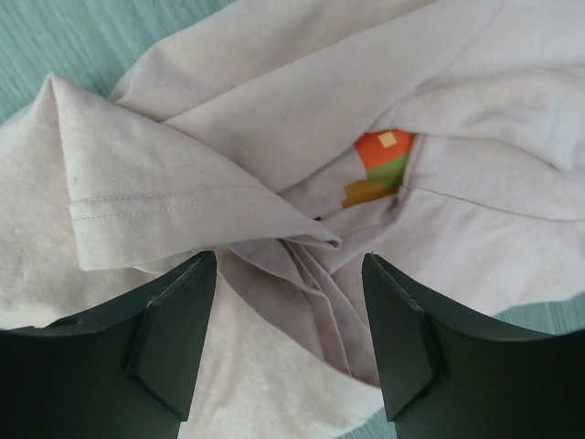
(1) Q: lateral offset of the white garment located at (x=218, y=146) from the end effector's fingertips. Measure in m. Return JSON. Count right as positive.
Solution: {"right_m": -0.032}
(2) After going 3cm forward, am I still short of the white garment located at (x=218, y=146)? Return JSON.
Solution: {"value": true}
